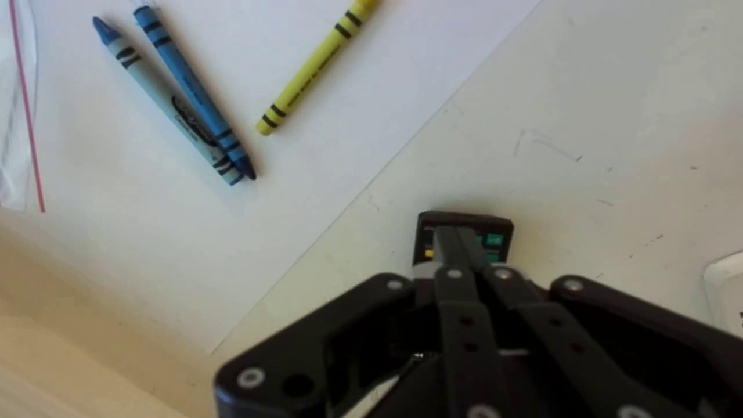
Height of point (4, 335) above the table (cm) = 2.1
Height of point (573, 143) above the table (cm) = 0.0
